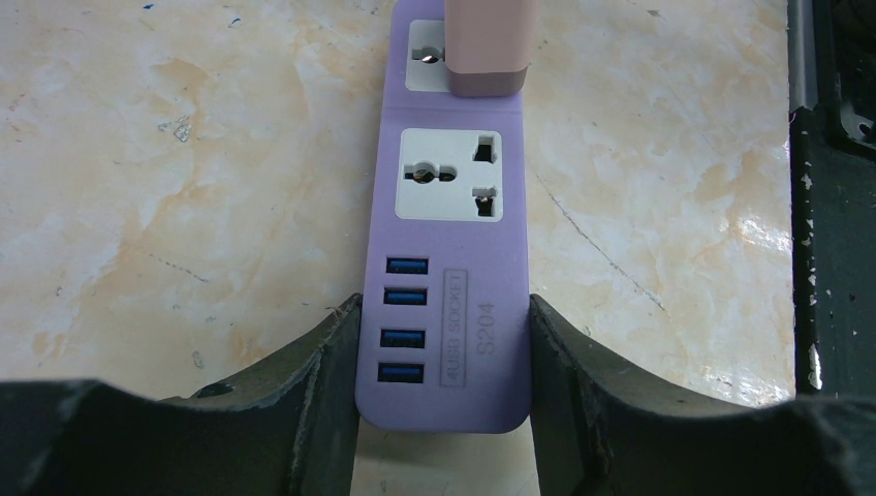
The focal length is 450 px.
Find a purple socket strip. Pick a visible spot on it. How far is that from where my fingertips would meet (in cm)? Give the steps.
Where the fingertips would meet: at (445, 306), depth ~ 14.9 cm
Purple socket strip: at (442, 367), depth ~ 12.3 cm
Ahead = object depth - fingertip depth = 12.3 - 14.9 = -2.6 cm
Right of the fingertips ~ -0.1 cm
Down from the fingertips ~ 1.4 cm
Straight-line distance = sqrt(ahead**2 + right**2 + down**2) = sqrt((-2.6)**2 + (-0.1)**2 + 1.4**2) = 3.0 cm
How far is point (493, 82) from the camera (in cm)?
14.8
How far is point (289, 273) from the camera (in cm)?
15.8
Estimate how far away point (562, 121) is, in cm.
20.7
